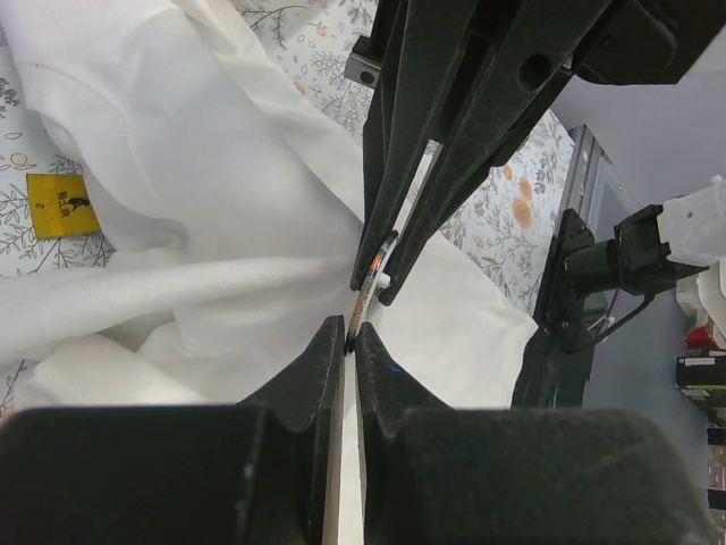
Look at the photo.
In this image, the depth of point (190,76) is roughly 24.3 centimetres.
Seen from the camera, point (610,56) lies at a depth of 14.3 centimetres.
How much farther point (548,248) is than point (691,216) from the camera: 14.8 centimetres.
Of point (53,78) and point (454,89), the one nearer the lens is point (454,89).
